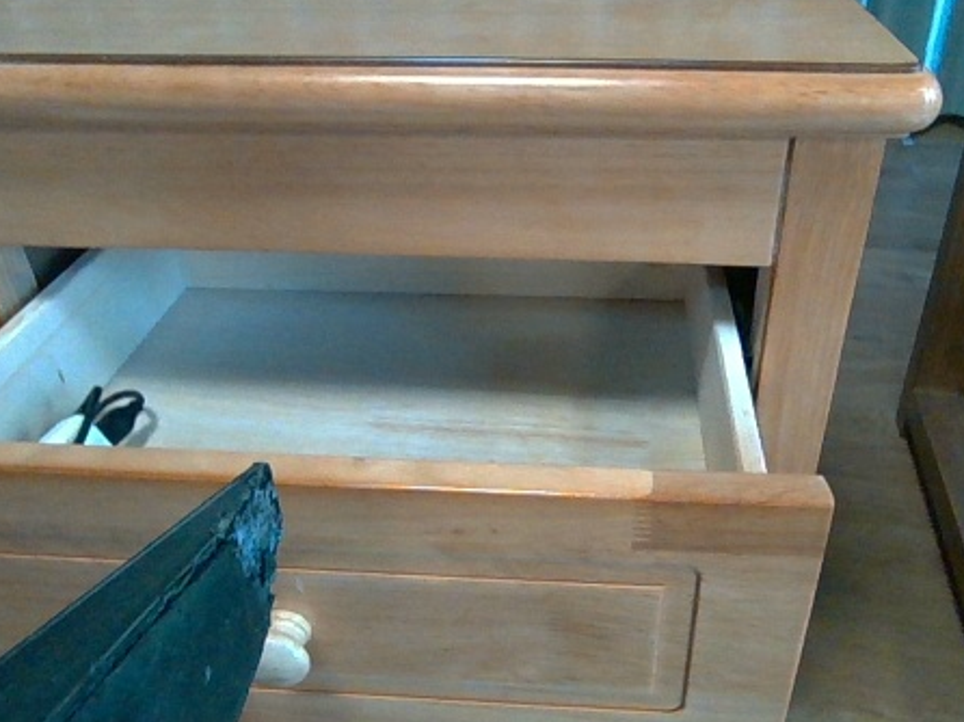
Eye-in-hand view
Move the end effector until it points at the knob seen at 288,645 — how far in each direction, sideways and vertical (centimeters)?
Jog 9.7 cm to the left and 18.3 cm down.
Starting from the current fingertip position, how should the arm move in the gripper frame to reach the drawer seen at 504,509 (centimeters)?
About 2.2 cm to the left, 12.8 cm down and 12.7 cm forward.
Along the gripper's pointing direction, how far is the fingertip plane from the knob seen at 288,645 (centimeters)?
The knob seen at 288,645: 11.8 cm.
